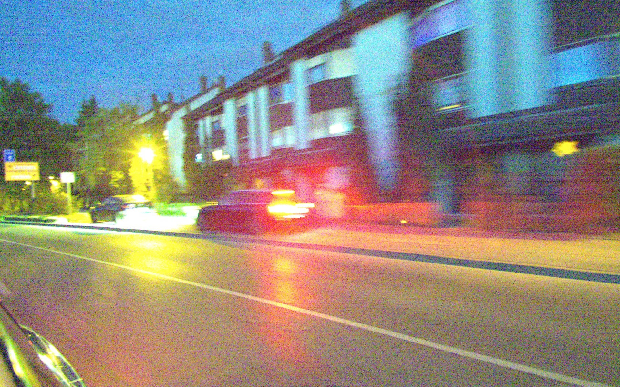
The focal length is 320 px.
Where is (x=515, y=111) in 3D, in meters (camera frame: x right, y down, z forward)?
(6.43, -2.41, 9.84)

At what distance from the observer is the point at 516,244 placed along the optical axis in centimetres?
718

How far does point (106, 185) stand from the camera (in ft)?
94.3

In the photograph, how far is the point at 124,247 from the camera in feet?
32.7

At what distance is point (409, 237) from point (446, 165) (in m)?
2.40

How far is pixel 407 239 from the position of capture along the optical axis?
841 centimetres

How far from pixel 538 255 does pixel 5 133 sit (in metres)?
36.0

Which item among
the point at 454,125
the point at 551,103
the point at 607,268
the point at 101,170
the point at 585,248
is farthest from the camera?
the point at 101,170

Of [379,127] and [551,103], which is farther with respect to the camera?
[379,127]

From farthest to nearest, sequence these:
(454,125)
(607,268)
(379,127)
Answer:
(379,127) > (454,125) > (607,268)

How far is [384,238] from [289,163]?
27.1ft

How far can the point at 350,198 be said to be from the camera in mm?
11057

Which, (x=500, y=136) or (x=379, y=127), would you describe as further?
(x=379, y=127)

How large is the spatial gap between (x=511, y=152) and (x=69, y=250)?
13945 millimetres

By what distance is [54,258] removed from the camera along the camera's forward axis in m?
8.47

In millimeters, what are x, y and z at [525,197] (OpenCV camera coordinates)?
(5664, 116, 8264)

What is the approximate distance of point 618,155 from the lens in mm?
6695

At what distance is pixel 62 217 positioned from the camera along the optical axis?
822 inches

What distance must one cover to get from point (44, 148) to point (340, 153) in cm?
3266

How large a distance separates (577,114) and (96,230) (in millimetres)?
19185

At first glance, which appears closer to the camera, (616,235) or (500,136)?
(616,235)

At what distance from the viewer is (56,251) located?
9750 mm

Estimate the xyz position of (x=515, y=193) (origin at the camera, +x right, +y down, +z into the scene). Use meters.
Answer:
(5.85, 0.04, 8.97)
